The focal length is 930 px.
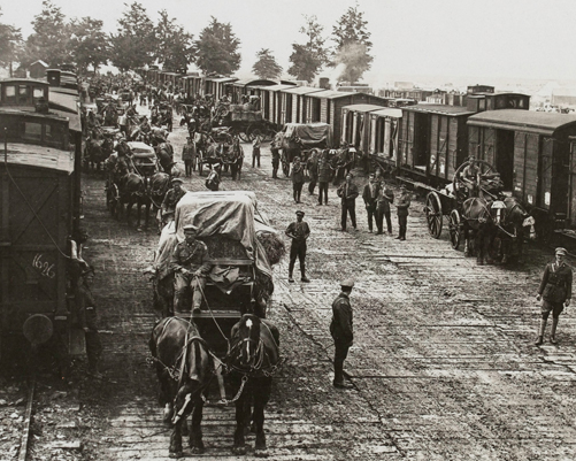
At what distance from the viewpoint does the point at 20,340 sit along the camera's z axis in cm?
1293

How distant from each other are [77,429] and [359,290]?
30.1 feet

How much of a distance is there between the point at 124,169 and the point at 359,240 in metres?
7.03

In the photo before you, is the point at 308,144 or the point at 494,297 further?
the point at 308,144

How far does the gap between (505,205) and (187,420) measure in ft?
41.4

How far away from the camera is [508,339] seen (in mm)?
15854

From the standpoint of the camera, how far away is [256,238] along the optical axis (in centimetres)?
1331

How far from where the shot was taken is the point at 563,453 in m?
10.9

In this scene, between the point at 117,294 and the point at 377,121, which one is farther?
the point at 377,121

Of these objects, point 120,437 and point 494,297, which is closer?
point 120,437

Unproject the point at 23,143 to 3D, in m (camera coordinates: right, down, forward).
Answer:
(-4.13, -1.37, 14.43)

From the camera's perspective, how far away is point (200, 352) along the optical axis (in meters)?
10.3

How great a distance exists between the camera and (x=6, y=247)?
12.2 m

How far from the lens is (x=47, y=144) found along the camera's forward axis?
14.6 metres

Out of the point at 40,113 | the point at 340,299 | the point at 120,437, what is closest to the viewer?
the point at 120,437

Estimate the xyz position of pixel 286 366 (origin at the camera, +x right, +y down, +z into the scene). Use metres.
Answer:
(-0.02, 2.07, 14.09)

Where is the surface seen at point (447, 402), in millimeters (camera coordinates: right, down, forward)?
(2172, 2344, 12619)

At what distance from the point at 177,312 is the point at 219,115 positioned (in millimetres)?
40585

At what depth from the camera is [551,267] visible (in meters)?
15.4

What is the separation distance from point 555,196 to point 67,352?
14306mm

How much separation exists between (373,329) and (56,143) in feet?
20.5

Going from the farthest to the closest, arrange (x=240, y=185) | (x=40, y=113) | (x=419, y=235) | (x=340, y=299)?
(x=240, y=185) → (x=419, y=235) → (x=40, y=113) → (x=340, y=299)

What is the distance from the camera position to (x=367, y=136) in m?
40.0
